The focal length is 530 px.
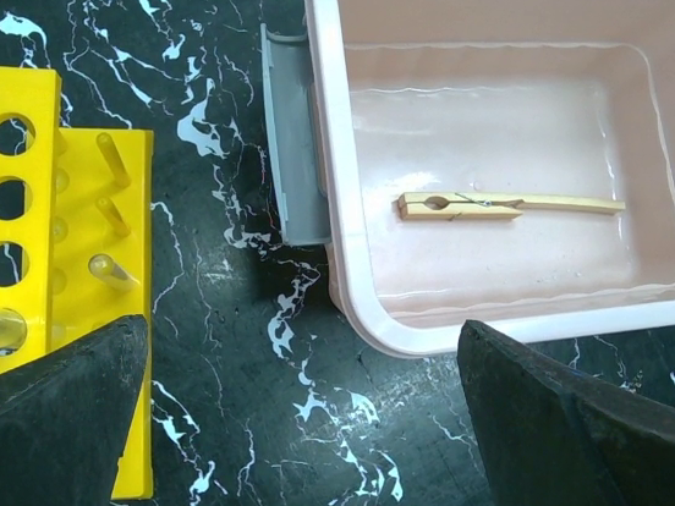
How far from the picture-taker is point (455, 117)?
0.407m

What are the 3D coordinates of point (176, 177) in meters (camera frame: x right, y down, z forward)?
(-0.109, -0.051, 0.353)

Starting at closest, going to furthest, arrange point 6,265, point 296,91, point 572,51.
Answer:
point 296,91, point 6,265, point 572,51

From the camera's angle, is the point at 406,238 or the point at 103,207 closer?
the point at 103,207

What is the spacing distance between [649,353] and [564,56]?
0.234m

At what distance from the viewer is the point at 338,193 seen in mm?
222

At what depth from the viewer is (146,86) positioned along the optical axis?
1.174 feet

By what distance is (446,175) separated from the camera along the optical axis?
0.396 metres

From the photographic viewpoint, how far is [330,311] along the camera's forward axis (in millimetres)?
362

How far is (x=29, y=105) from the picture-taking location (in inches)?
9.89

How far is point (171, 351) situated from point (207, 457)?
7.1 cm

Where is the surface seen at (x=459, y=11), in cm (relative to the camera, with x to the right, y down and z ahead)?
(7.5, -14.9, 33.3)

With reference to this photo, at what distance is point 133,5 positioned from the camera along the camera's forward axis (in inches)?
14.37

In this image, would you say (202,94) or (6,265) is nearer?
(6,265)

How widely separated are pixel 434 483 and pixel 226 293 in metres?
0.191

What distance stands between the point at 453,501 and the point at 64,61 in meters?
0.399

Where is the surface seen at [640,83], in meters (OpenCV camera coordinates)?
(0.226, -0.126, 0.407)

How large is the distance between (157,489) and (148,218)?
0.564ft

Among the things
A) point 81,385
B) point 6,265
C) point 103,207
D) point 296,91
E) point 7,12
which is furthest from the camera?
point 7,12

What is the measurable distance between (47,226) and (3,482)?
19.5 cm

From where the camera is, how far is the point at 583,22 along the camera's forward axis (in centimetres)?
36.8

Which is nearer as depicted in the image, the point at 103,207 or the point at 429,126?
the point at 103,207

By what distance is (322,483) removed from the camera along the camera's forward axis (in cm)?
34.3
